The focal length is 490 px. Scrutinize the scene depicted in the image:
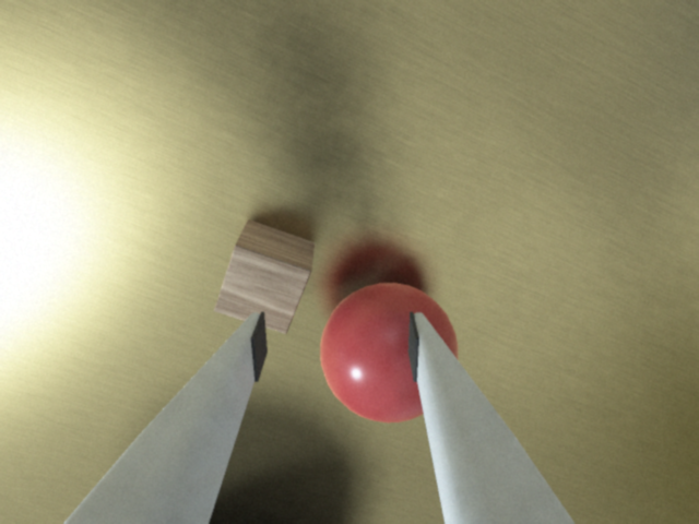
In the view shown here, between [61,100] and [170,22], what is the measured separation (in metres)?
0.053

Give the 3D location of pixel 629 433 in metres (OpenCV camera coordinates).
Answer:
(0.151, 0.092, 0.261)

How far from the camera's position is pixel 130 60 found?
0.181 meters

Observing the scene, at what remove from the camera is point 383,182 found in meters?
0.202

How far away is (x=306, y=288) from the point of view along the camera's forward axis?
0.221m

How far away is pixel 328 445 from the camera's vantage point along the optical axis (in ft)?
0.851

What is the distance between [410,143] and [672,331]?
16.0 cm

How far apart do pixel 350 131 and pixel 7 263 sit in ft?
0.525

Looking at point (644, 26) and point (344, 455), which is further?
point (344, 455)

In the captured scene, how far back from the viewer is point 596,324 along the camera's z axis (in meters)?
0.233

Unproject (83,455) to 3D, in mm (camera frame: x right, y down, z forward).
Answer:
(-141, 103, 258)

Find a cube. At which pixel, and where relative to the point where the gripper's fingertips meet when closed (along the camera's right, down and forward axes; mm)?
(265, 275), offset (-28, -19, 16)

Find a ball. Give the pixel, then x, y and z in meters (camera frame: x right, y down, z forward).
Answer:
(379, 350), at (0.011, 0.032, 0.175)

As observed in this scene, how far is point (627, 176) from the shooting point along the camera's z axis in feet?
0.670

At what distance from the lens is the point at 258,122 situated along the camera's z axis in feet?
0.628

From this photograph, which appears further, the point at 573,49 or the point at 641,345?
the point at 641,345

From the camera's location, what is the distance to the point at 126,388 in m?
0.241

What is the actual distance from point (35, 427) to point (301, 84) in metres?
0.218

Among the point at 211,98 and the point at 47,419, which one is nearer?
the point at 211,98
